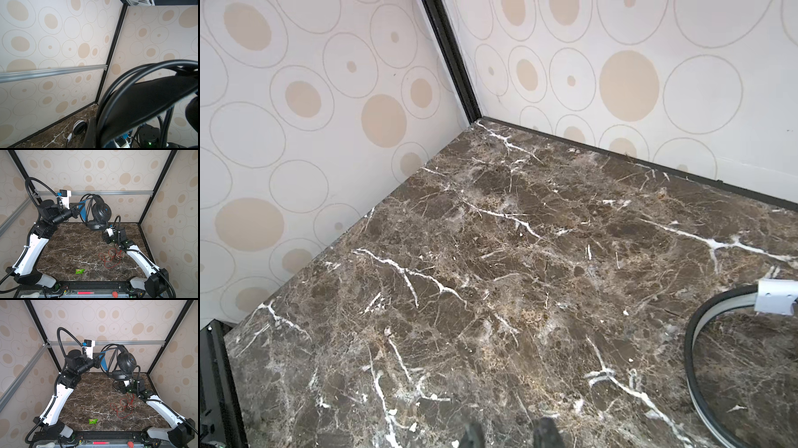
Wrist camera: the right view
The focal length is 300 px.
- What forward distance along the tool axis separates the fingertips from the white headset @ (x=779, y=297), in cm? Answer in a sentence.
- The along-axis distance from the fingertips to the white headset @ (x=779, y=297) works out to 18.8 cm.
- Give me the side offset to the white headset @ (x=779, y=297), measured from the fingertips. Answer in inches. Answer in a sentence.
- The side offset from the fingertips to the white headset @ (x=779, y=297) works out to 10.6 in right.
